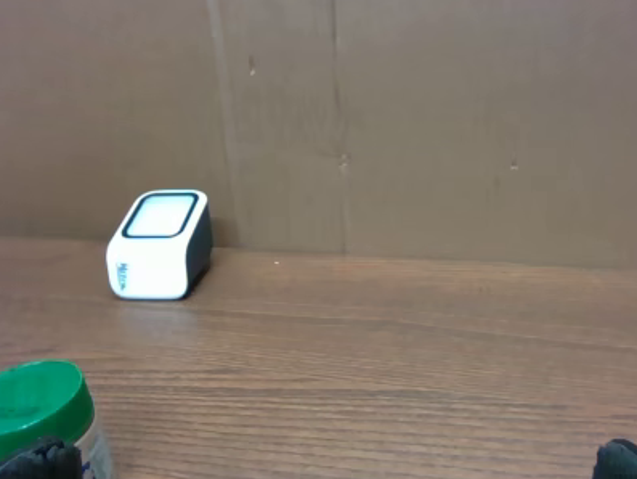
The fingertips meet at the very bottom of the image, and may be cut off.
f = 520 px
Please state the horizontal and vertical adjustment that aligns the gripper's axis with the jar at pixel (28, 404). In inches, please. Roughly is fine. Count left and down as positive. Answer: [7, 4]
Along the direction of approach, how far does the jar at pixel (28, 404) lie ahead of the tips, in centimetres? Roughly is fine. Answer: 15
